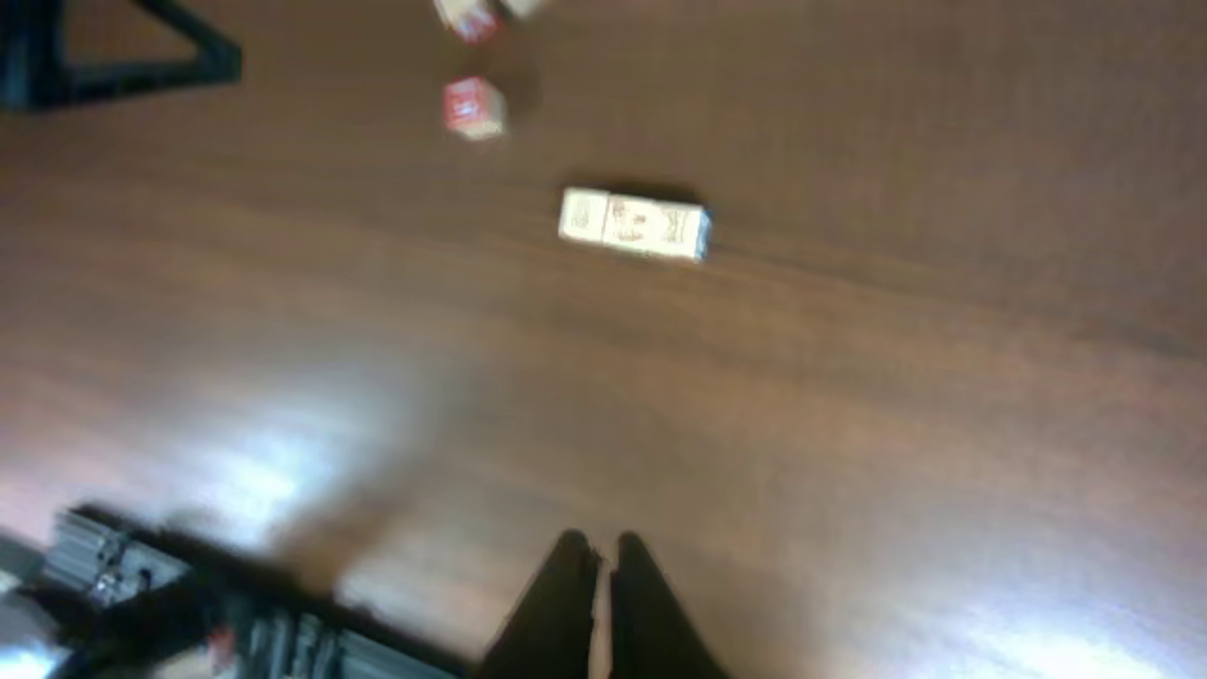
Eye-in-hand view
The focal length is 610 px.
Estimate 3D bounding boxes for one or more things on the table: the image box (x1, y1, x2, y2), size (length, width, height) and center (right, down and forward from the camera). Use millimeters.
red and white cube: [445, 77, 505, 141]; [35, 33, 32]; [-92, -166, 442] mm

